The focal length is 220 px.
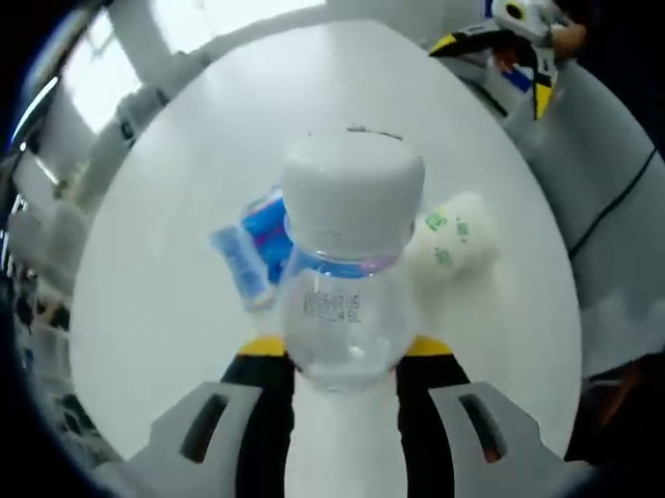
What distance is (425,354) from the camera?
0.270 feet

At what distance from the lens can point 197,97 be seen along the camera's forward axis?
0.58m

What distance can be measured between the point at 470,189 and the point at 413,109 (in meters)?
0.19

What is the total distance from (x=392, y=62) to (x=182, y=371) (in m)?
0.78

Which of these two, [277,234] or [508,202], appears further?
[508,202]

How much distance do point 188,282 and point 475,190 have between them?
387 mm

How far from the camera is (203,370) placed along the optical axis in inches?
7.13

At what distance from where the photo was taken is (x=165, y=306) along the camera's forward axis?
220 mm

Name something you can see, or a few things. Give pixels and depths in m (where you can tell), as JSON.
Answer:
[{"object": "white table", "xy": [177, 259], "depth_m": 0.250}, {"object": "clear water bottle", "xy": [351, 197]}, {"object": "white paper cup", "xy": [452, 244], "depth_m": 0.155}, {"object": "blue packet", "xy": [255, 244], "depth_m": 0.195}]

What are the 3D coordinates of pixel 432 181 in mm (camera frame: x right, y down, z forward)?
(115, -79, 252)

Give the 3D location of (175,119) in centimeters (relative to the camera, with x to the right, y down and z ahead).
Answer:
(-59.0, -44.2, 52.1)

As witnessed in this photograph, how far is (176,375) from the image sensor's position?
17.7cm

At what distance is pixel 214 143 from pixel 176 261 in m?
0.26

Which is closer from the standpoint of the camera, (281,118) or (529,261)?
(529,261)

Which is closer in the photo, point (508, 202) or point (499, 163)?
point (508, 202)

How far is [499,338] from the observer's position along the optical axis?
0.16m

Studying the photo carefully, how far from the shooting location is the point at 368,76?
16.01 inches

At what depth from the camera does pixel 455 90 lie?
0.35 meters
